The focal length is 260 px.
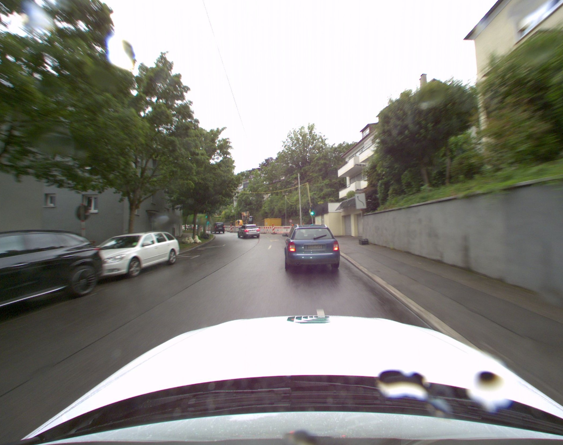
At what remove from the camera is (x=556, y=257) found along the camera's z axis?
3.92 meters

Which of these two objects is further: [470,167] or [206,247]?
[206,247]

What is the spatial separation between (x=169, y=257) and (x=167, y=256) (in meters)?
0.16

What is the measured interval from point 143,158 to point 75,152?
2.56 m

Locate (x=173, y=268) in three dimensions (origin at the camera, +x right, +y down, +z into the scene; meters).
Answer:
(-3.98, 1.69, 10.21)

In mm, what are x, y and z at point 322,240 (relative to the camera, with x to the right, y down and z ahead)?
(1211, 487, 7217)

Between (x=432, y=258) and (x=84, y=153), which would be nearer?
(x=432, y=258)

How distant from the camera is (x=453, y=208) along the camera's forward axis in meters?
6.74

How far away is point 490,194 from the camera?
5212 mm

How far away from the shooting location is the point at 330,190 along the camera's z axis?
3722cm

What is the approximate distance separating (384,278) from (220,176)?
690 inches

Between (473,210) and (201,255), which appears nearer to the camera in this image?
(473,210)

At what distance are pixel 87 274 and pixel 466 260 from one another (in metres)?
9.58

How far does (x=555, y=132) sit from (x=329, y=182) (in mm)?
33469

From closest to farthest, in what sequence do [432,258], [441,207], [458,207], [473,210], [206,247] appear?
[473,210]
[458,207]
[441,207]
[432,258]
[206,247]

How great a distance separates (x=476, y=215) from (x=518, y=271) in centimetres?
162

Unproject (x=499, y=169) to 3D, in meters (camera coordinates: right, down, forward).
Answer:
(5.77, -1.37, 6.30)

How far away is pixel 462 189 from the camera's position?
747 centimetres

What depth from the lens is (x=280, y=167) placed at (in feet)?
171

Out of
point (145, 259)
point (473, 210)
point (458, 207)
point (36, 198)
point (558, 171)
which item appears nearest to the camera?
point (558, 171)

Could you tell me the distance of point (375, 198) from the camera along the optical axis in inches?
637

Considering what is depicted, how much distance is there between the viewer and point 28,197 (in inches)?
485

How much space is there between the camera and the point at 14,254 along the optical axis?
5810 millimetres
